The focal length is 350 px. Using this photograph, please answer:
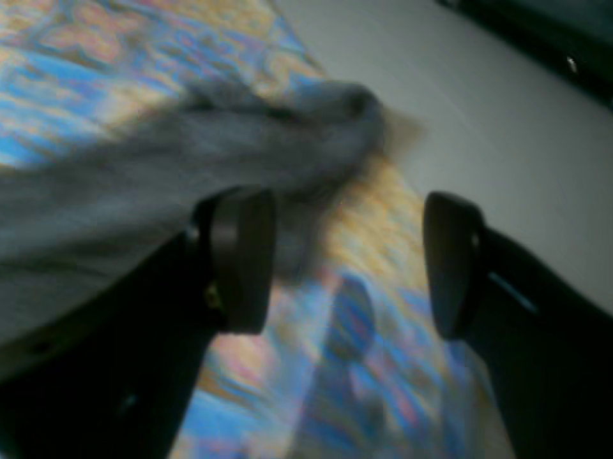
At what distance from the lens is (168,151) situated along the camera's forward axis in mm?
264

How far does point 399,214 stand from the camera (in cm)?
23.4

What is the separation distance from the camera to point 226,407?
0.598 feet

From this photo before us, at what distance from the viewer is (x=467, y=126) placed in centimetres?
27.2

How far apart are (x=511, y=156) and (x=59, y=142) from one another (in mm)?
333

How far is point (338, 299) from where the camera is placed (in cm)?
20.8

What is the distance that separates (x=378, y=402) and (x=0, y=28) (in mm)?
417

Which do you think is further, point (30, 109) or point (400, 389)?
point (30, 109)

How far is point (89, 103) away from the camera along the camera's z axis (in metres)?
0.283

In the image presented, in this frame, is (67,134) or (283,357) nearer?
(283,357)

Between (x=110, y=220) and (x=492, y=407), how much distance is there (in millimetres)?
243

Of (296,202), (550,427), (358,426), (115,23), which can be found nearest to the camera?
(550,427)

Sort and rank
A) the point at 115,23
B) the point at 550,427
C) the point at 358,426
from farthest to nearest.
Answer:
the point at 115,23
the point at 358,426
the point at 550,427

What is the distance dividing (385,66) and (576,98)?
6.89 inches

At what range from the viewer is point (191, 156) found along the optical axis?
0.859 ft

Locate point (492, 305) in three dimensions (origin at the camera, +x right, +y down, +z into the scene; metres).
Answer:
(0.042, 0.017, 0.074)

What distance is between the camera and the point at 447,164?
0.834ft

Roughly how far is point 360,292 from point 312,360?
0.158ft

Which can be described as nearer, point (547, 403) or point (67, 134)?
point (547, 403)

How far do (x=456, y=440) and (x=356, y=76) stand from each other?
0.274 m

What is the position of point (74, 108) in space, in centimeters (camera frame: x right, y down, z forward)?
(-17.2, -9.1, 28.1)

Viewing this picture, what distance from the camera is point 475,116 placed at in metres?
0.277

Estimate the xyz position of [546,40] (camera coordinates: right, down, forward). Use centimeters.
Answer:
(22.7, -17.9, 30.7)
